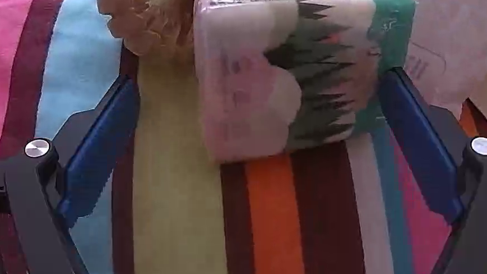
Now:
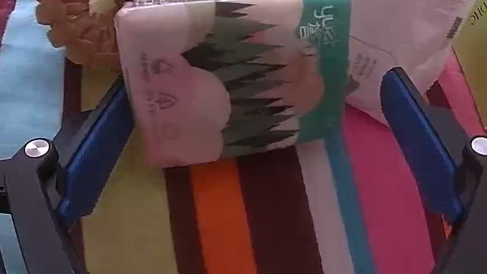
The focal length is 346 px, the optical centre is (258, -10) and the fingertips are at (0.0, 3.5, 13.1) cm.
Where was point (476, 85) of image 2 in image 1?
out of view
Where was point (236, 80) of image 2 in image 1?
[308, 78]
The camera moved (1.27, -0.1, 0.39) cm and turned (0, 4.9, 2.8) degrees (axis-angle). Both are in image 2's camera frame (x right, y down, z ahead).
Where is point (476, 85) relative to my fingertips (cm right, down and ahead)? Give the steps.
In image 1: out of view, so can't triangulate
Depth ≈ 15.8 cm
Right of the camera ≈ 12.0 cm
Down from the camera ≈ 5.3 cm
From the fingertips = (right, down, depth) - fingertips = (12.0, 5.3, 15.8) - (0.0, 3.5, 13.1) = (12.0, 1.8, 2.7) cm
Would the fingertips close on that exact spot? no
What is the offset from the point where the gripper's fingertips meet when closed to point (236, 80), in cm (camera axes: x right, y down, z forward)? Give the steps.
In image 1: (308, 78)
Lens distortion: too large to triangulate
Depth ≈ 9.7 cm
Right of the camera = (x - centre x) * depth / focal length = (236 - 258) * 9.7 / 346 = -0.6 cm
Down from the camera = (y - centre y) * depth / focal length = (80 - (-10)) * 9.7 / 346 = 2.5 cm
From the fingertips = (right, down, depth) - fingertips = (-0.6, 2.5, 9.7) - (0.0, 3.5, 13.1) = (-0.6, -1.0, -3.4) cm
Would the fingertips close on that exact spot? maybe
